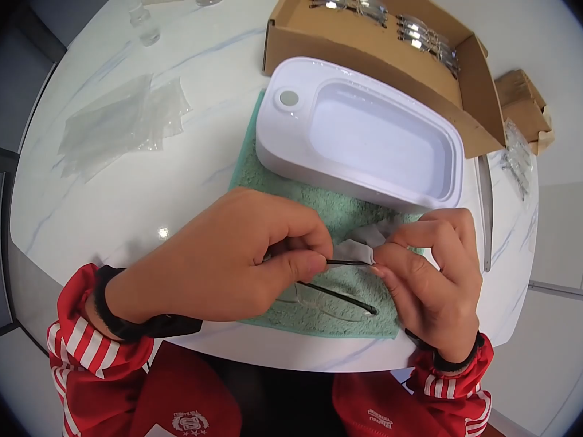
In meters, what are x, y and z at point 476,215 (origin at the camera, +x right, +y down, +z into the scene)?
(0.307, -0.005, 0.277)

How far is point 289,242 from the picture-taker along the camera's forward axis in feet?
0.557

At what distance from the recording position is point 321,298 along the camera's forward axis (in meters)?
0.233

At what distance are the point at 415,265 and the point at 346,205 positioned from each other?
11.5cm

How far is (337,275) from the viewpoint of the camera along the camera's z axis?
0.772ft

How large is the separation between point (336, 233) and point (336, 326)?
0.110 meters

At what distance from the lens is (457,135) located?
0.592 ft

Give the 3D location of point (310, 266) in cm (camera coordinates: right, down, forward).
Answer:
(1.3, 3.3, 15.3)

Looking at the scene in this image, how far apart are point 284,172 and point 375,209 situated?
4.29 inches

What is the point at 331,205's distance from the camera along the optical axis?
23.3 centimetres

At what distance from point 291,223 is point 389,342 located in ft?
0.775

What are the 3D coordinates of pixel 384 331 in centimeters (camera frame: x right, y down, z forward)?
(11.8, 14.5, 24.3)

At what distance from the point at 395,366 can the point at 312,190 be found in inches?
11.05

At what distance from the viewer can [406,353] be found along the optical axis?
0.251m

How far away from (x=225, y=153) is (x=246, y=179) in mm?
37

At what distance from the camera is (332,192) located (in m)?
0.232

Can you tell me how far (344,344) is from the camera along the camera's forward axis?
0.778 feet

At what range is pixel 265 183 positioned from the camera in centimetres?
22.4
